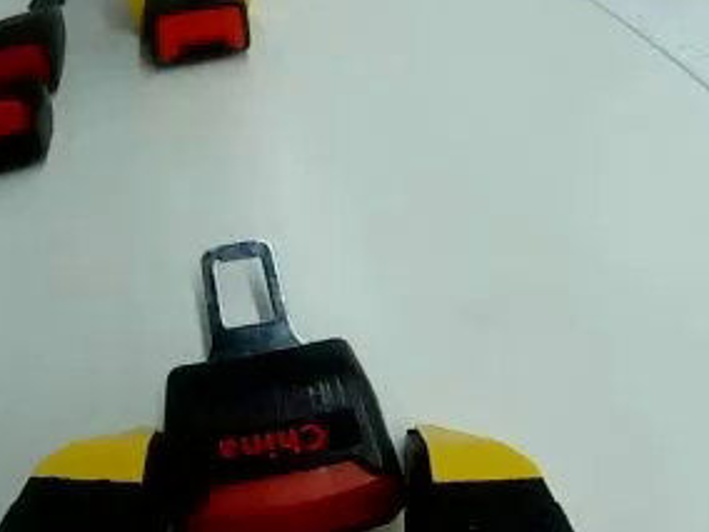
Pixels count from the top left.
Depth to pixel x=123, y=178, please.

19.5 cm

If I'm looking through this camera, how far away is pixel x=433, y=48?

26.8 cm

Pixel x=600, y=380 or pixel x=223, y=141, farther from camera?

pixel x=223, y=141

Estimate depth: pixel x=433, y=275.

17.9 cm

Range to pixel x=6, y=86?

17.5 cm

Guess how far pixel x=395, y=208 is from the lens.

19.7 cm

